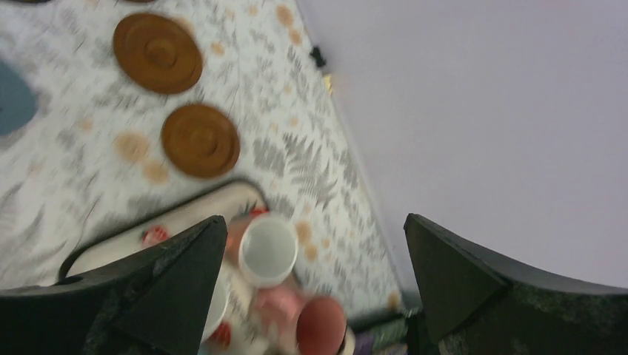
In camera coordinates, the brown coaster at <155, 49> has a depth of 413 millimeters.
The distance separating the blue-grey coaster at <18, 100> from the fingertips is 367 millimeters.
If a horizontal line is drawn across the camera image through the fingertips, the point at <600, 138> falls above it.
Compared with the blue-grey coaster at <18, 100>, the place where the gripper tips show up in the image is lower.
